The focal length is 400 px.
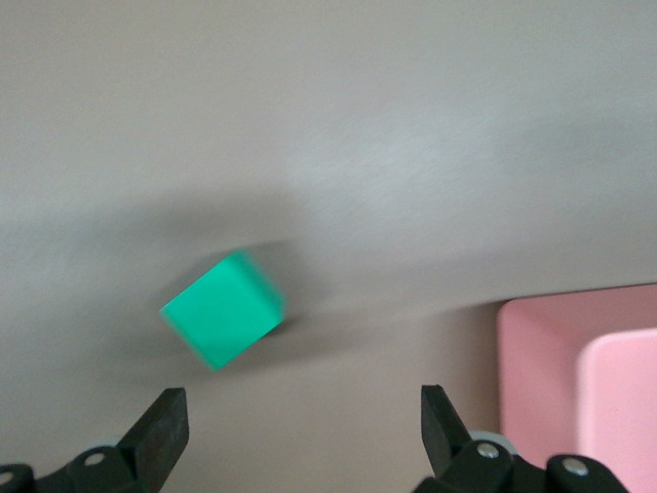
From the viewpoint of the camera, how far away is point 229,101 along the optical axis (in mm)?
263

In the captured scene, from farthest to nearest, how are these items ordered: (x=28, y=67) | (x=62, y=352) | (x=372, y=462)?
(x=372, y=462)
(x=62, y=352)
(x=28, y=67)

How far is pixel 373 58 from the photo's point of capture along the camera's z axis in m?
0.266

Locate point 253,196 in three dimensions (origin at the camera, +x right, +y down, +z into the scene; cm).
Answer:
(-5.3, -3.5, 27.2)

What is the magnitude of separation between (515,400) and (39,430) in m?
0.336

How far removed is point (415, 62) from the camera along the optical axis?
0.269m

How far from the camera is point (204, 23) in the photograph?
255 mm

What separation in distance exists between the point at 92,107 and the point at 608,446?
463 millimetres

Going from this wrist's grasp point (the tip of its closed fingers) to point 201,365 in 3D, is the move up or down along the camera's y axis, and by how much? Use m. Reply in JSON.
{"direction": "down", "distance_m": 0.025}

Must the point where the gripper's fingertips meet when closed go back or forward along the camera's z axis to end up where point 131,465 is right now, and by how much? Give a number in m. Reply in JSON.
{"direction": "back", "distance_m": 0.053}

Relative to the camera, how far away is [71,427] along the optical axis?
0.936 ft

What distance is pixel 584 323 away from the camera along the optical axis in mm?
220

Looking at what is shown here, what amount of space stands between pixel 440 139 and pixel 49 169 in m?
0.264

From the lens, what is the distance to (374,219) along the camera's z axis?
0.281 m

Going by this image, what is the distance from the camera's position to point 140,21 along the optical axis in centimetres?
25.2

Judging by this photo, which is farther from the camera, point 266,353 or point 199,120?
point 266,353

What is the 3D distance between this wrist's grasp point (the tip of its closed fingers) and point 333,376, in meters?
0.137

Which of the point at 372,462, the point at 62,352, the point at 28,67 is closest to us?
the point at 28,67

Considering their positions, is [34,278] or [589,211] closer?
[34,278]

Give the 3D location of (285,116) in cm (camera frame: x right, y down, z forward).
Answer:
(-3.0, -8.9, 26.7)

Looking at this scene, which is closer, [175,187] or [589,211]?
[175,187]

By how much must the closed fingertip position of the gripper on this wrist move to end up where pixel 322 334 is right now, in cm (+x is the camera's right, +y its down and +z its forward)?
(0.5, 0.3, 12.7)

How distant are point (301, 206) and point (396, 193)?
0.222 ft

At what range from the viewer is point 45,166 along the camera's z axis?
0.259 metres

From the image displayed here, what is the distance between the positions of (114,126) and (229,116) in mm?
75

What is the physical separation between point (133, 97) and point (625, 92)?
34.1 cm

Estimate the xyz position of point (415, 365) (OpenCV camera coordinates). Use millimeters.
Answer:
(64, 88, 299)
